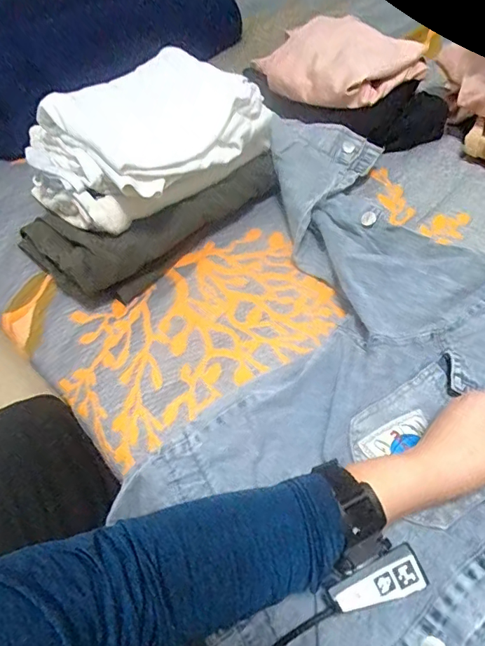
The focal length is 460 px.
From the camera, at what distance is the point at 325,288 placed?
0.51 m

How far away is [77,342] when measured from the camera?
49.2 cm

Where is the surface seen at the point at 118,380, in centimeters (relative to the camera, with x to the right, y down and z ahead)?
(-12.4, 5.7, 45.8)

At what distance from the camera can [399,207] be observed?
572 millimetres

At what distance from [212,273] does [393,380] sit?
22.4 centimetres

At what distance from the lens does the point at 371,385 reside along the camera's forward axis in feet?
1.36

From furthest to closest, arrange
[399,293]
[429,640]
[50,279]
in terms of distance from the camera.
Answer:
[50,279]
[399,293]
[429,640]

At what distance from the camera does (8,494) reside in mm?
471

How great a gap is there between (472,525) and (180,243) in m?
0.39

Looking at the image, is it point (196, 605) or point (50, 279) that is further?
point (50, 279)

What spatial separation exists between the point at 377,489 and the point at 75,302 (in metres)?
0.36

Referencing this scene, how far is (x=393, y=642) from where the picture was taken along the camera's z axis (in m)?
0.32

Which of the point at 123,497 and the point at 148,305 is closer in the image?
the point at 123,497

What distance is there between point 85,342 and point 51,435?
0.351 feet

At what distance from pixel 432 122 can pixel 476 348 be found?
1.156 ft

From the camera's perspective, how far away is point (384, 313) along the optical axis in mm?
452

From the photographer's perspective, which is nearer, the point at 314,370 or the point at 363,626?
the point at 363,626

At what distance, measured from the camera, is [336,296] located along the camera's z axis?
19.71 inches

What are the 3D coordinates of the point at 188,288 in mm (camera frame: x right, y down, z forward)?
(-59, -38, 504)

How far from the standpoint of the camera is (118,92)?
540 millimetres

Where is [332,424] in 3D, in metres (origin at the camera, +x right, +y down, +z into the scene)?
(0.079, 0.089, 0.405)

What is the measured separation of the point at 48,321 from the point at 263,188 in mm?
301

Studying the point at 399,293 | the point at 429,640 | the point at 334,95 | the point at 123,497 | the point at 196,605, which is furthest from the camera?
the point at 334,95
